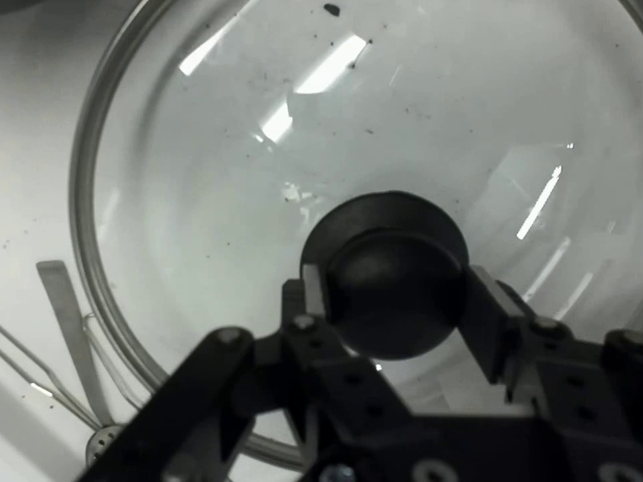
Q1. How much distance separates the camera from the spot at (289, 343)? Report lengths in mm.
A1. 120 mm

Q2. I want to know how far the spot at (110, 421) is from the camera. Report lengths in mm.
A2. 308 mm

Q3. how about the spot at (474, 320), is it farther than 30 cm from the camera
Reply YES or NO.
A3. NO

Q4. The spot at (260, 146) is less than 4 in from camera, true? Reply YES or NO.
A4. NO

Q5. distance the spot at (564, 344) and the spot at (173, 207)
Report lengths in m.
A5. 0.189 m

